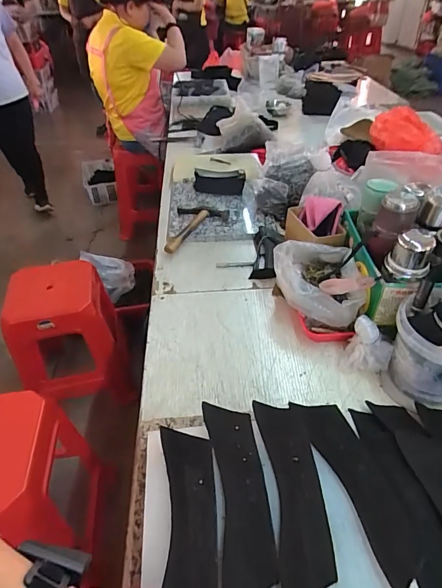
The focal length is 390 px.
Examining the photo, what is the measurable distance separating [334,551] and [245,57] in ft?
9.017

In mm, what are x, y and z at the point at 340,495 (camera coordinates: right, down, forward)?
(147, 250, 476)

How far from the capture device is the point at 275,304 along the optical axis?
87.9cm

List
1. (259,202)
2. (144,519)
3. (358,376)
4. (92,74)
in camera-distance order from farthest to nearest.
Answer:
(92,74), (259,202), (358,376), (144,519)

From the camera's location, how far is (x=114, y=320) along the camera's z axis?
1.629 metres

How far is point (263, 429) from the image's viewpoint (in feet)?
1.784

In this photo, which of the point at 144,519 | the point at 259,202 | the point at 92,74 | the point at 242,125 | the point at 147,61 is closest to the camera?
the point at 144,519

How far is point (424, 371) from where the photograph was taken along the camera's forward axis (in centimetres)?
61.5

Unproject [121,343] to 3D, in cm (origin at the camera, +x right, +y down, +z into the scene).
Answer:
(-39.5, 19.9, 154.2)

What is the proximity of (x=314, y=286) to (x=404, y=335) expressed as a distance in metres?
0.205

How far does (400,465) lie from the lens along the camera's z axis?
554 millimetres

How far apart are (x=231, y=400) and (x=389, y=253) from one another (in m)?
0.388

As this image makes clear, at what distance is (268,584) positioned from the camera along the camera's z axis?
40.7cm

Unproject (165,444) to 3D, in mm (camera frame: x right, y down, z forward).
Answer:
(-75, 203, 520)

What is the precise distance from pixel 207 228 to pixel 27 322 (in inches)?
26.60

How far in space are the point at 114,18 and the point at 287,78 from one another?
3.126 feet

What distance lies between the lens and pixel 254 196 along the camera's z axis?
1.161m

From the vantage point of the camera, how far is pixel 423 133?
122.5 centimetres

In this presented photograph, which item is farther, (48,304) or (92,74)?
(92,74)

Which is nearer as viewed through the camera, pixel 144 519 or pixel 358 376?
pixel 144 519

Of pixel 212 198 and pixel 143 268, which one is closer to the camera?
pixel 212 198

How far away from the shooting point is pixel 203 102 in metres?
2.028

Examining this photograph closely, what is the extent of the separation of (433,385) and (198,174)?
934mm
